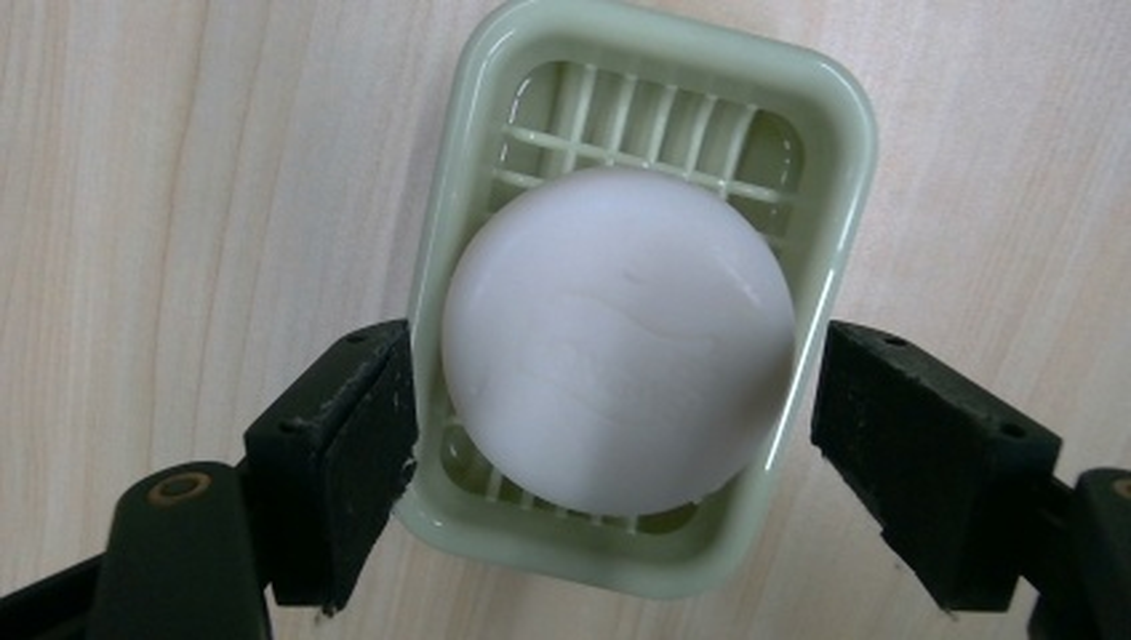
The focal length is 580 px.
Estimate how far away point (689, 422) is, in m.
0.10
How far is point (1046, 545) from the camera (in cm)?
6.4
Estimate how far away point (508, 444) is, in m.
0.11
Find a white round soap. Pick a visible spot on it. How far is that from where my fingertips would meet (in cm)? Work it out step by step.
Where the fingertips would meet: pixel (615, 358), depth: about 11.4 cm
White round soap: pixel (614, 337), depth: about 10.0 cm
Ahead = object depth - fingertip depth = 10.0 - 11.4 = -1.4 cm
Right of the fingertips: about -0.1 cm
Down from the fingertips: about -0.5 cm
Straight-line distance = sqrt(ahead^2 + right^2 + down^2) = sqrt((-1.4)^2 + (-0.1)^2 + (-0.5)^2) = 1.5 cm
